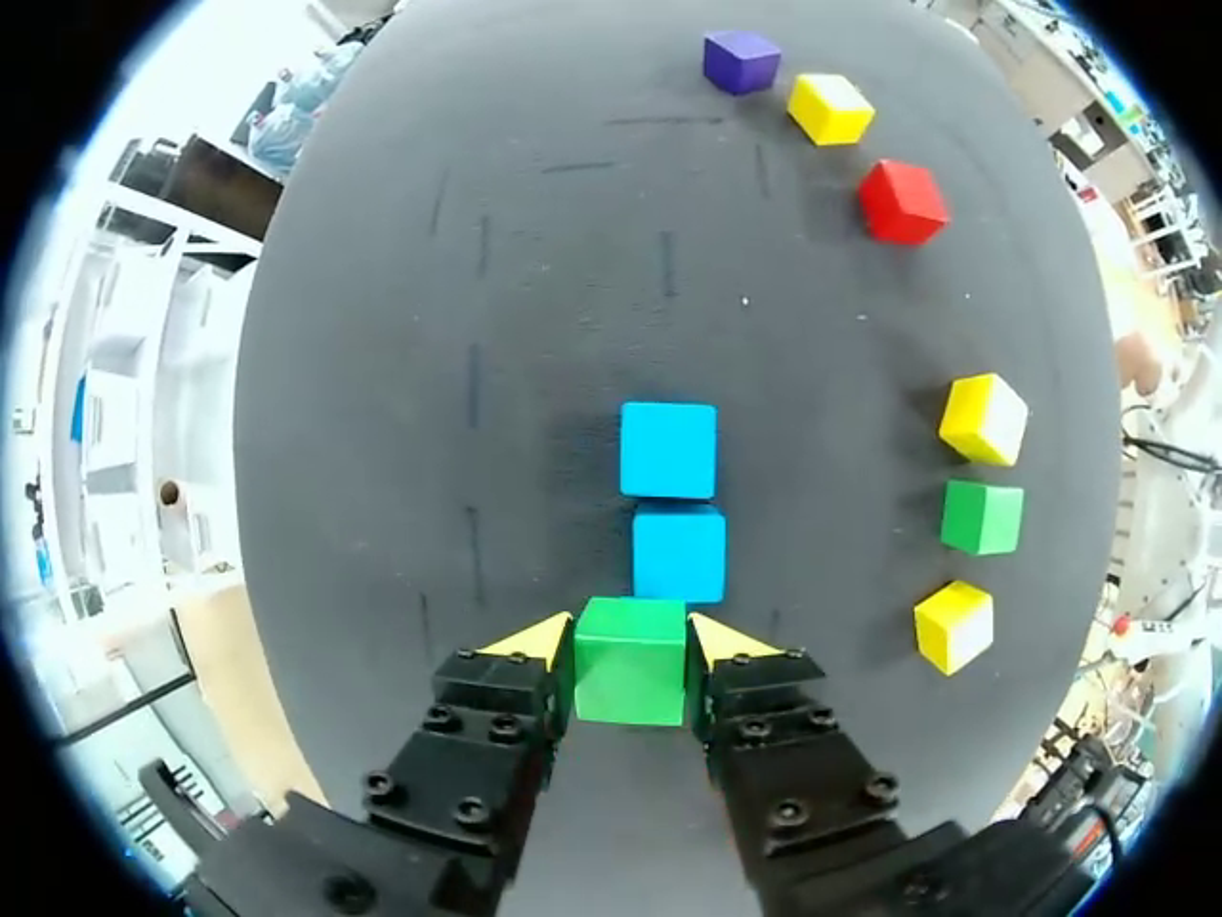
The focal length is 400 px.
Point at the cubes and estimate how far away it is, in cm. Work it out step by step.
Location: (669, 453)
Endpoints: (619, 450), (716, 450)
Size in the image = 716 - 619 = 97 px
Real size: about 3.1 cm
Distance from the camera = focal length * real size / size in the image = 400 * 3.1 / 97 = 12.8 cm
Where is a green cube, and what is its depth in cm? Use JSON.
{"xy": [631, 669], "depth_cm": 9.9}
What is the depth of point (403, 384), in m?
0.166
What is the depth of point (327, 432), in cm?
17.1
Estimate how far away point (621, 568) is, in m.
0.161
